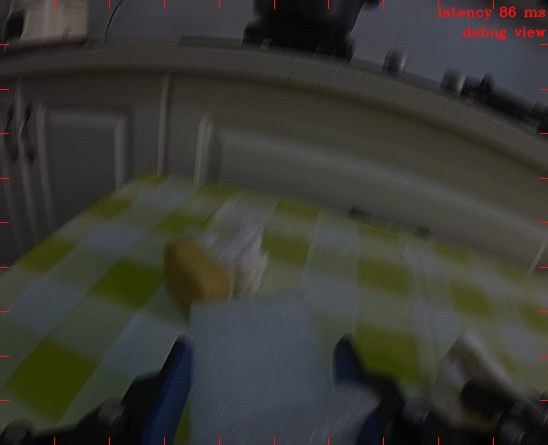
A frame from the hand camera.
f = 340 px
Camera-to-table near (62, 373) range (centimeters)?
17.6 centimetres
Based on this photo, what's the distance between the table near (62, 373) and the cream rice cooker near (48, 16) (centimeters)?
98.1 centimetres
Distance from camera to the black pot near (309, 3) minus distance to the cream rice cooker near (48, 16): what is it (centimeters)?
-12.4 centimetres
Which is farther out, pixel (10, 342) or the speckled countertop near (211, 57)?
the speckled countertop near (211, 57)
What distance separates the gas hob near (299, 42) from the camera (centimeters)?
58.5 centimetres
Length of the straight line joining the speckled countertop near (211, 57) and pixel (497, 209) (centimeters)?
45.6 centimetres
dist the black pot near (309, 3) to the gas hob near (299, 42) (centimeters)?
8.4 centimetres
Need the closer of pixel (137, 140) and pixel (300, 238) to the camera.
pixel (300, 238)
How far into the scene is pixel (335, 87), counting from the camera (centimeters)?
39.7 centimetres
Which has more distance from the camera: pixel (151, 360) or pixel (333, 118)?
pixel (333, 118)
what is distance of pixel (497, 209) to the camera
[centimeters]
42.8 centimetres
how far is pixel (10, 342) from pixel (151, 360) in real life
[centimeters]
11.5 centimetres
